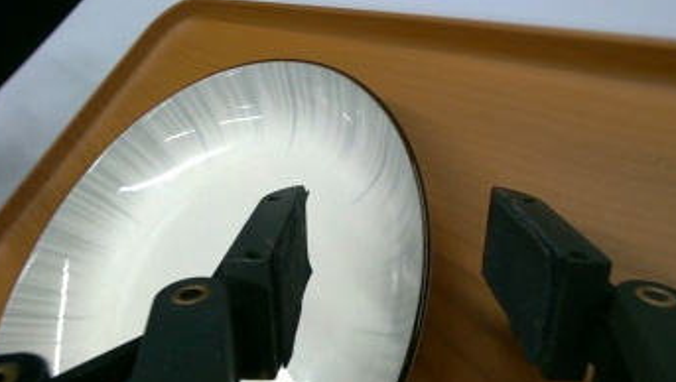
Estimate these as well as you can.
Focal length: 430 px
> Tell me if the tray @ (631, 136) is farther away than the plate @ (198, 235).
no
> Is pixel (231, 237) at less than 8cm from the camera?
no
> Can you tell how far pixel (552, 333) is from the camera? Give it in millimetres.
73
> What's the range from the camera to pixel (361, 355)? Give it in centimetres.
10.3
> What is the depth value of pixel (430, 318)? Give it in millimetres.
128
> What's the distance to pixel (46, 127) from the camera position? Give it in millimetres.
335
